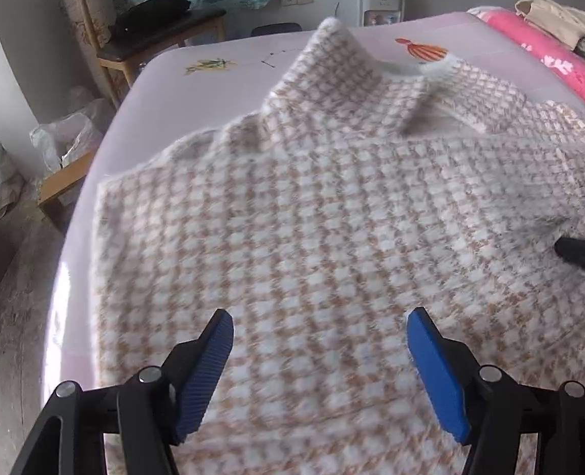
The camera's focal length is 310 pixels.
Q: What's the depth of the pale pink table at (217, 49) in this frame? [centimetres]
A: about 39.3 cm
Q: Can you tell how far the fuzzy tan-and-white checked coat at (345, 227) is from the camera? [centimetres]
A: about 17.4 cm
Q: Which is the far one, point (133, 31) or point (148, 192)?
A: point (133, 31)
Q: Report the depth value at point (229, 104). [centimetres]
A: about 29.3 cm
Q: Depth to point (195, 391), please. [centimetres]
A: about 7.8 cm
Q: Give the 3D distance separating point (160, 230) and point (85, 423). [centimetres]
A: about 13.3 cm
